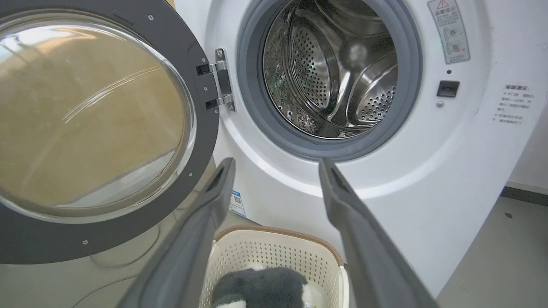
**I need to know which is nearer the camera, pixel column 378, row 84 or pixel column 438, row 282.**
Pixel column 438, row 282

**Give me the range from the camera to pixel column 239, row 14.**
Approx. 15.3 inches

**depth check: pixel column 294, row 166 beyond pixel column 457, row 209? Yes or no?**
Yes

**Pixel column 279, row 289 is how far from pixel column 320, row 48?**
Approx. 26.9 inches

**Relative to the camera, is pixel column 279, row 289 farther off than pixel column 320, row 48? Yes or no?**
No

